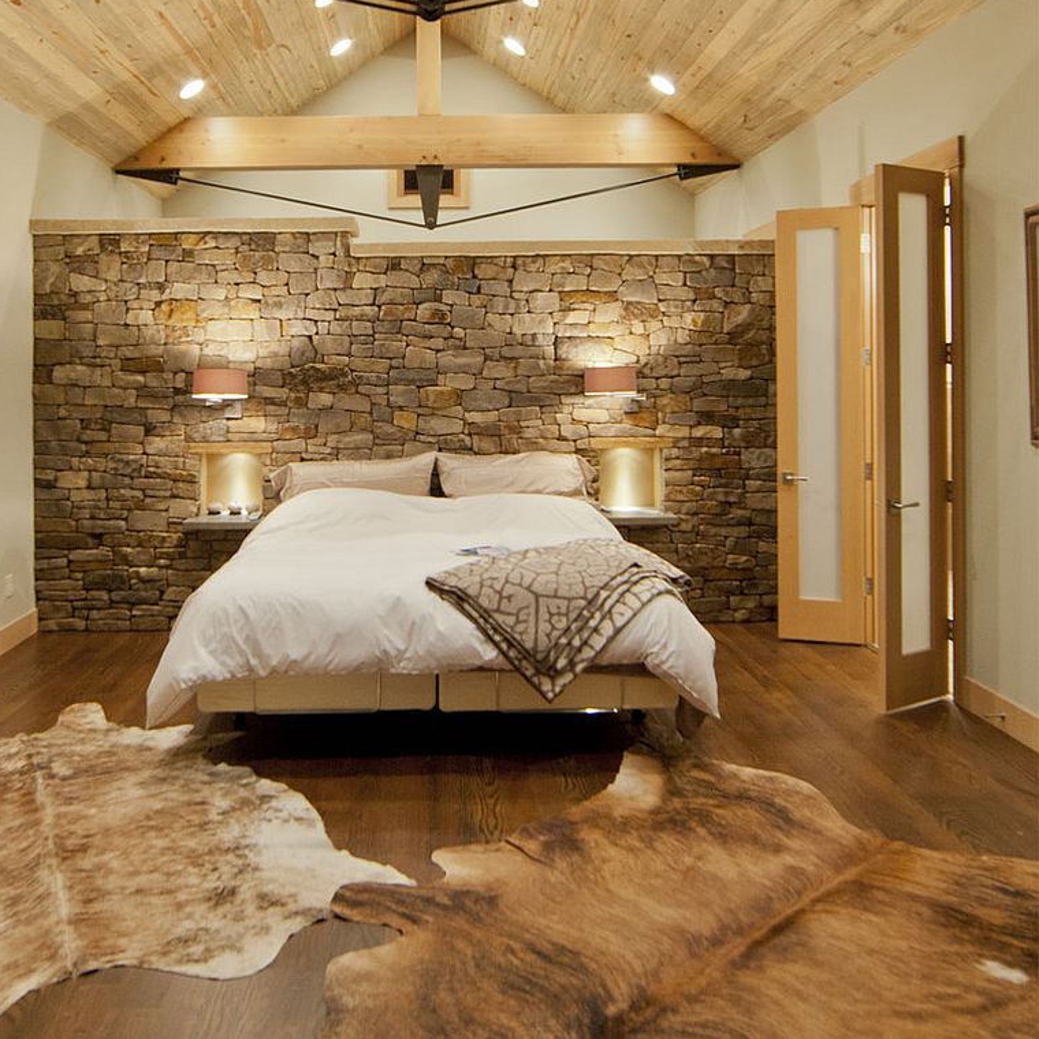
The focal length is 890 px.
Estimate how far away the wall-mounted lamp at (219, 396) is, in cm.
515.2
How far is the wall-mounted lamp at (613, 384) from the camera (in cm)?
525.8
